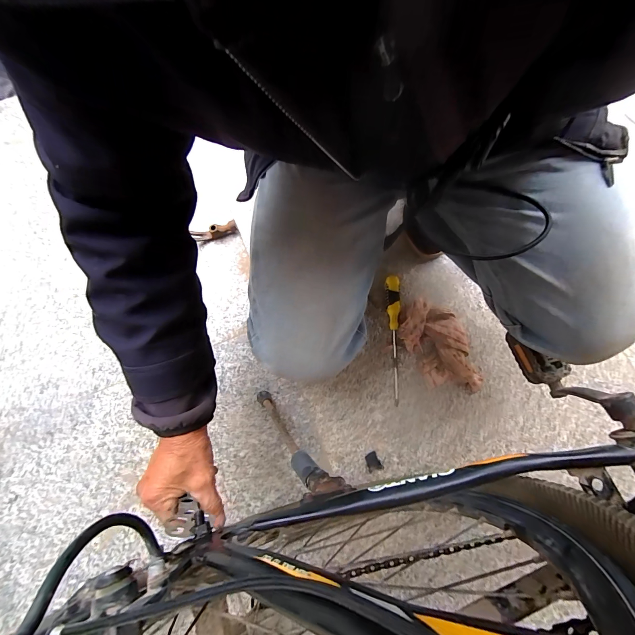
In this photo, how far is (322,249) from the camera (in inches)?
13.53

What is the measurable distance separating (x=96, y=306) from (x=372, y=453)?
1.589ft

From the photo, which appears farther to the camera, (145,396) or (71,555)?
(145,396)

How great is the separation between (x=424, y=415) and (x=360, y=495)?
0.336 metres

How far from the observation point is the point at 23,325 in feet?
1.951

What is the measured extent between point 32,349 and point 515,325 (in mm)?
857

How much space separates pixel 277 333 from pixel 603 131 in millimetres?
415

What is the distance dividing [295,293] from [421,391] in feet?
1.189

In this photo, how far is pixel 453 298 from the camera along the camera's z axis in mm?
612

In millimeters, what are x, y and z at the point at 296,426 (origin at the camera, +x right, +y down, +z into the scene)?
(-39, 205, 553)

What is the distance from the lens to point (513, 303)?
39.4 centimetres

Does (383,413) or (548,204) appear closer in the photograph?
(548,204)

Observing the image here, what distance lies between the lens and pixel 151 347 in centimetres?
29.3

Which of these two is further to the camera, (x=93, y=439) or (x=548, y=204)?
(x=93, y=439)

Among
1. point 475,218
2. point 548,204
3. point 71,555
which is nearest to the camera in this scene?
point 71,555

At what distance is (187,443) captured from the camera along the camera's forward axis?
1.047 feet

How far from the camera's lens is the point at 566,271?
0.339 meters

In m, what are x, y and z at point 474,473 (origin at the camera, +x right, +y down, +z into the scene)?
(0.147, 0.146, 0.276)

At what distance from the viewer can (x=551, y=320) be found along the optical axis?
14.25 inches

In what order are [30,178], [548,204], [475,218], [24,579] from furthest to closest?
[30,178]
[24,579]
[475,218]
[548,204]

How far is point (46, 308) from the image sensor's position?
0.607 m

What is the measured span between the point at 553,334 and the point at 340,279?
0.891ft

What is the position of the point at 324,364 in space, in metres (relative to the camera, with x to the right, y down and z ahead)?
(0.008, 0.060, 0.372)
